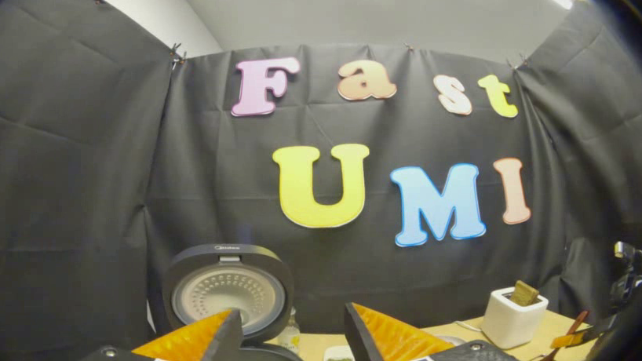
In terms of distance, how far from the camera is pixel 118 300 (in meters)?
0.579

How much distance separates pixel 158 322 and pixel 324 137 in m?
1.148

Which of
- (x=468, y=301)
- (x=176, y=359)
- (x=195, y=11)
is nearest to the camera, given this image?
(x=176, y=359)

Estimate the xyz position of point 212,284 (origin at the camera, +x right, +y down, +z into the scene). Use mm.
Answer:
(-197, 220, 395)

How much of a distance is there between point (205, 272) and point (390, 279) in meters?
0.666

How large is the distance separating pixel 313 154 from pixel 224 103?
1.715 feet

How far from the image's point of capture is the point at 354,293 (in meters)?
0.805

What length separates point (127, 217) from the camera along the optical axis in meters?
0.747

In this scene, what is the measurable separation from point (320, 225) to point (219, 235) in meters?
0.379

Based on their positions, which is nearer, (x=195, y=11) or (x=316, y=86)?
(x=316, y=86)

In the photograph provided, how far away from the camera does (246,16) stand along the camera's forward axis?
7.373 ft

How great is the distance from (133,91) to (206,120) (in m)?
0.399

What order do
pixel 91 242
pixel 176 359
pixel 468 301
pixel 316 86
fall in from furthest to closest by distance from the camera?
pixel 316 86
pixel 468 301
pixel 91 242
pixel 176 359

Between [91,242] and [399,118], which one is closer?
[91,242]

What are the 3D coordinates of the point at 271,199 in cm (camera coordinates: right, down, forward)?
(-17.7, 7.9, 89.3)

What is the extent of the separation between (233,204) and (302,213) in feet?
0.866

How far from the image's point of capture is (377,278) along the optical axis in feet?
2.674

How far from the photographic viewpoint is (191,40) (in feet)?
6.573

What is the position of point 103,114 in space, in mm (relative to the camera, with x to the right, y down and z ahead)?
(-821, -300, 660)

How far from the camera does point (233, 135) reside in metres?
0.983

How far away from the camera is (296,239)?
85.4cm

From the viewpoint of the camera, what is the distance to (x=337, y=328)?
0.775 meters

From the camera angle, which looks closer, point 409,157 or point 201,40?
point 409,157
